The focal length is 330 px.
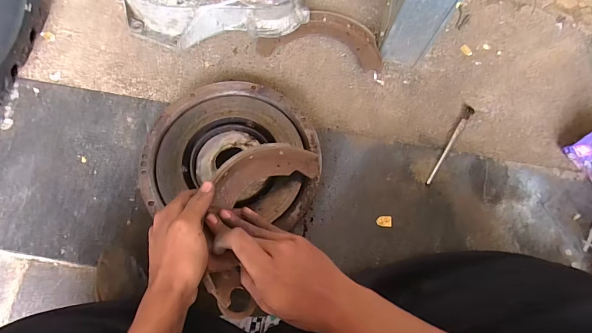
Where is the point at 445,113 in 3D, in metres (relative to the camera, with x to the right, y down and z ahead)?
(0.269, -0.096, 0.600)

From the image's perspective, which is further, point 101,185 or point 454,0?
point 101,185

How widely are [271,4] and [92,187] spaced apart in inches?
16.34

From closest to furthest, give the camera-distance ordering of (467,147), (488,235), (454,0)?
1. (454,0)
2. (488,235)
3. (467,147)

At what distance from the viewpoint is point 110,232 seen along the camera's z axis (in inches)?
20.21

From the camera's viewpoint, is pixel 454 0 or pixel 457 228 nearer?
pixel 454 0

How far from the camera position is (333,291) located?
0.32 metres

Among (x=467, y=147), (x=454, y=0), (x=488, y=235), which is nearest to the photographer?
(x=454, y=0)

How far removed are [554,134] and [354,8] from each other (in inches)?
16.97

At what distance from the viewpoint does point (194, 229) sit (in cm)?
32.2

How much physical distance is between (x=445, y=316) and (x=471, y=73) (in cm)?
46.3

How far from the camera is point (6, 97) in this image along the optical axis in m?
0.57

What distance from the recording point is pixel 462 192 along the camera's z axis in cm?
55.3

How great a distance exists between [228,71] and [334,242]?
14.13 inches

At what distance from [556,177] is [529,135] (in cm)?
8.2

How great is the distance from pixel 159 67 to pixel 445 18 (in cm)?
49.4

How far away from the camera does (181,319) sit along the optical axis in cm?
31.0

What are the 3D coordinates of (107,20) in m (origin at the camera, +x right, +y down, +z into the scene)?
(-0.371, -0.287, 0.639)

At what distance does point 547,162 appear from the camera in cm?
57.9

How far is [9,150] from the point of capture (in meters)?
0.55

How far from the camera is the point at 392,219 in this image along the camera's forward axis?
536 millimetres

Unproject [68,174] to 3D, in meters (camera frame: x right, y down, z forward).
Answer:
(-0.376, 0.014, 0.538)

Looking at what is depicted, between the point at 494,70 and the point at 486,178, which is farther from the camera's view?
the point at 494,70
